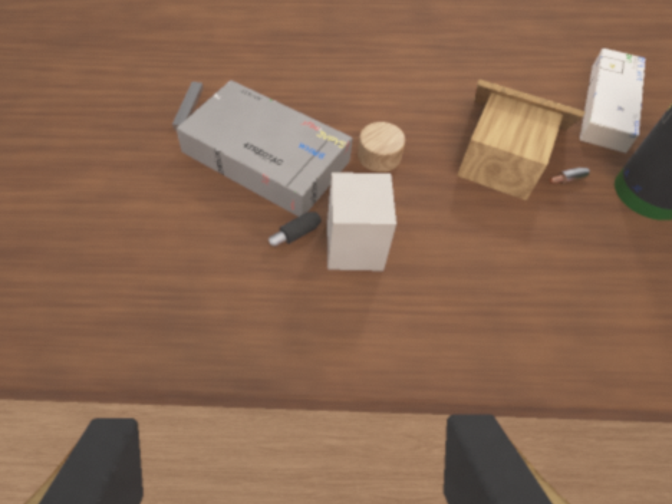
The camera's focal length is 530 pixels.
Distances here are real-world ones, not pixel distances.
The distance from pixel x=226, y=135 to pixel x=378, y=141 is 131 millimeters.
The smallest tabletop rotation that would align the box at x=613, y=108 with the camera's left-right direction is 69°.
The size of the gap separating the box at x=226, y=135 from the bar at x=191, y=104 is 16 millimeters.
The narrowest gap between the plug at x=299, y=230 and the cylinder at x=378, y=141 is 73 millimeters.
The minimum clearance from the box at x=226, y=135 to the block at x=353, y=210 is 19 millimeters.
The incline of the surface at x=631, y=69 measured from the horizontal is 0°.
